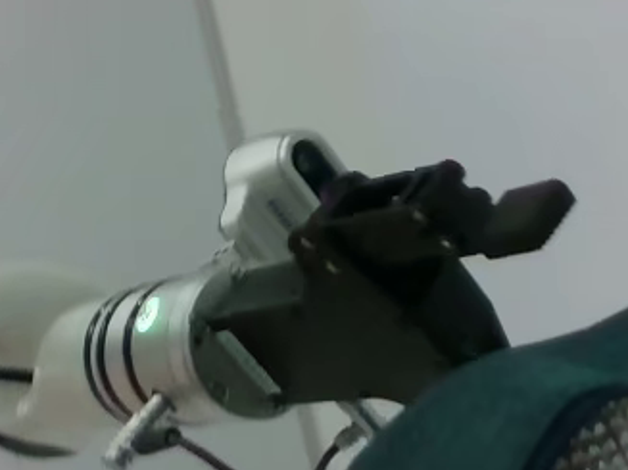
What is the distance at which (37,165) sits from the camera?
140.4cm

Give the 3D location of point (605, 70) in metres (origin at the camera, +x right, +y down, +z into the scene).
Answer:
(0.192, -0.108, 0.798)

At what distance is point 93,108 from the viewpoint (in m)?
1.42

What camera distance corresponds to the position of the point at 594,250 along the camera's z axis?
2.795 ft

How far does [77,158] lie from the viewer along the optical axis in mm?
1412

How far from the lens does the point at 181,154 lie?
1.43m

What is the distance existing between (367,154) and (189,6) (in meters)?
0.43

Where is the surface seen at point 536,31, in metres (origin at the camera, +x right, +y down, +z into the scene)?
(0.156, -0.142, 0.850)

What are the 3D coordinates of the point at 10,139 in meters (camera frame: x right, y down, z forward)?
(-0.366, -0.116, 1.399)

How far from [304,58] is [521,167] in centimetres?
35.9

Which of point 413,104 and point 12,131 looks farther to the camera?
point 12,131

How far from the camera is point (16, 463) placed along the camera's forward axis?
1.39 meters

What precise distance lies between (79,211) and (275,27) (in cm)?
35.4

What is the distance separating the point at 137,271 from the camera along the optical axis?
1421mm

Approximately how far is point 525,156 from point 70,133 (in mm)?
690

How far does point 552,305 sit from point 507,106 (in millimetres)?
157

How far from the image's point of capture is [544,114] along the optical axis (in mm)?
863

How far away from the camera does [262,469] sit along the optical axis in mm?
1441

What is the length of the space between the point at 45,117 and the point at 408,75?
0.56 metres
